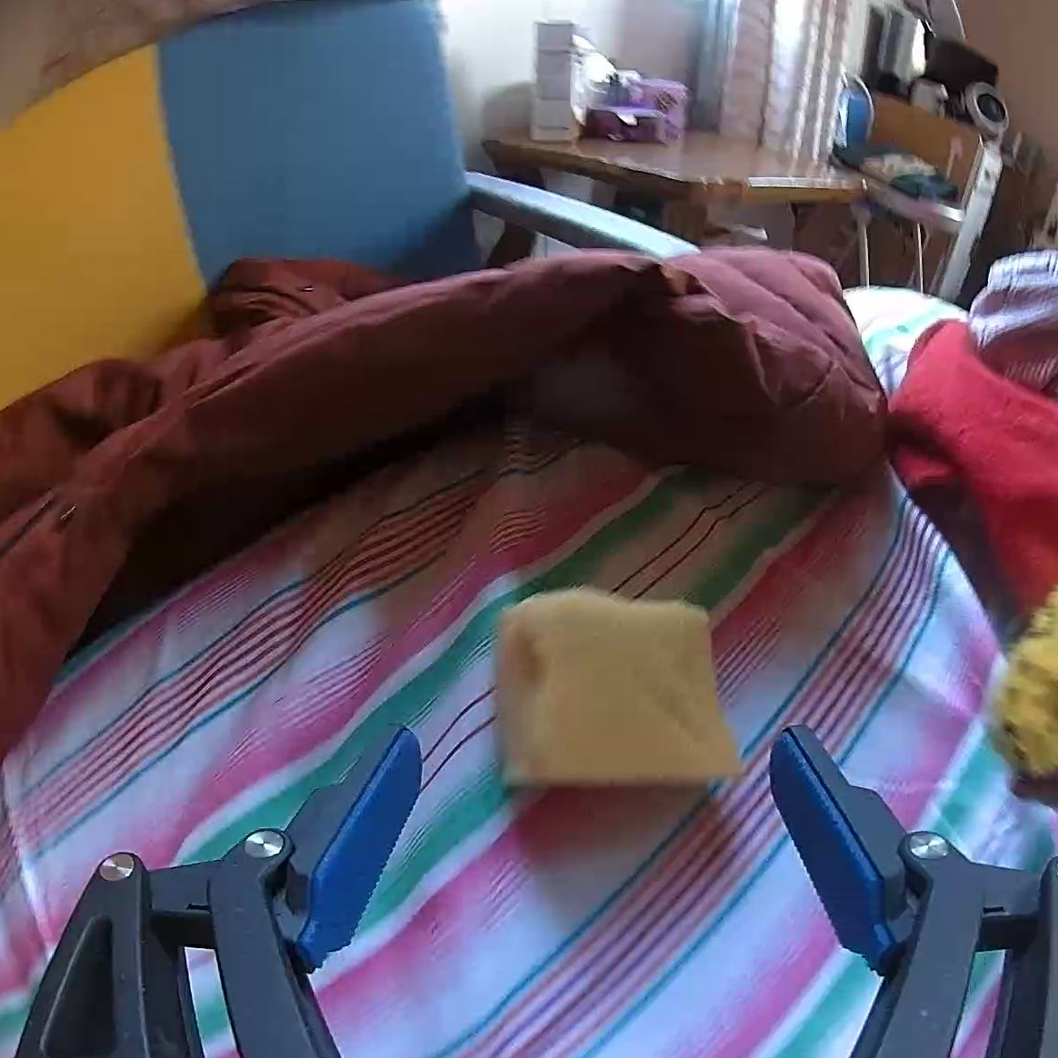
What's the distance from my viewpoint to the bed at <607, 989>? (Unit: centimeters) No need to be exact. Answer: About 13 cm
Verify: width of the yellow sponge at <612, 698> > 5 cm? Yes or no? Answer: Yes
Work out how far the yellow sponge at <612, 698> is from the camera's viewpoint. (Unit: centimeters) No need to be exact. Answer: About 15 cm
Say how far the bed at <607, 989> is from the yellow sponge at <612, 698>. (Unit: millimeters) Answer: About 89 mm
